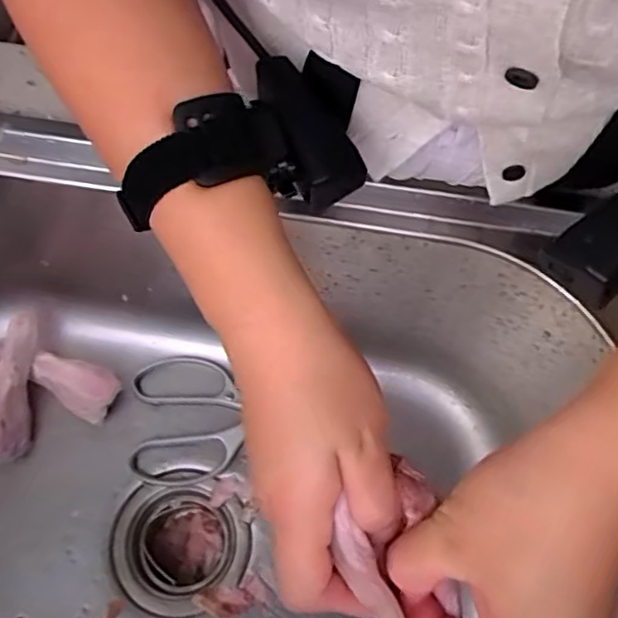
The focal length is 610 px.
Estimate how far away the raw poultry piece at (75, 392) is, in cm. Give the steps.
Endpoints: (34, 358), (112, 403)
Physical size ~ 7.7 cm
Size in the image = sqrt((112 - 34)**2 + (403 - 358)**2) = 90 px
Depth = focal length * physical size / size in the image = 610 * 7.7 / 90 = 52.2 cm
